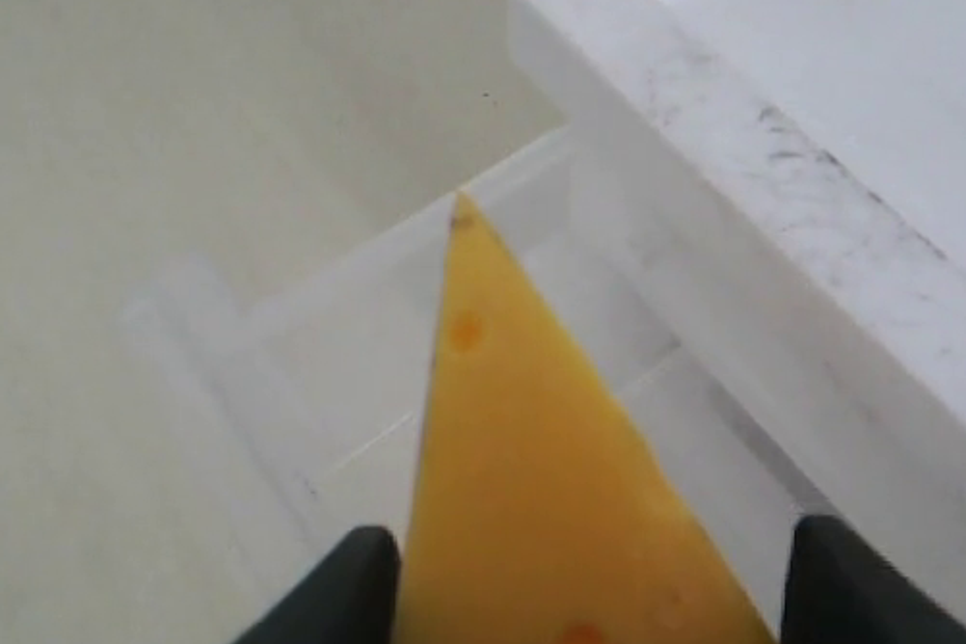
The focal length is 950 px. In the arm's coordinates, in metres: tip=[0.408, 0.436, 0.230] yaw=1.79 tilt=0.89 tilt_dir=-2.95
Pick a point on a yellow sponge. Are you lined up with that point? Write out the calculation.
Yellow sponge: at (529, 434)
Going straight down, the gripper lands at: (589, 589)
Error right in the image: about -0.009 m
Error up in the image: about 0.016 m
Image right, in the arm's axes = (cos(yaw), sin(yaw)) = (cos(1.79), sin(1.79)) = (-0.217, 0.976)
Image up, in the arm's axes = (-sin(yaw), cos(yaw)) = (-0.976, -0.217)
Move = error right * image right + error up * image up = -0.009 * (-0.217, 0.976) + 0.016 * (-0.976, -0.217) = (-0.014, -0.012) m
Goal = tip + move = (0.408, 0.436) + (-0.014, -0.012) = (0.394, 0.424) m
Length of the move = sqrt((-0.014)^2 + (-0.012)^2) = 0.018 m
Lined up (within 0.02 m)? 0.018 < 0.02, so yes
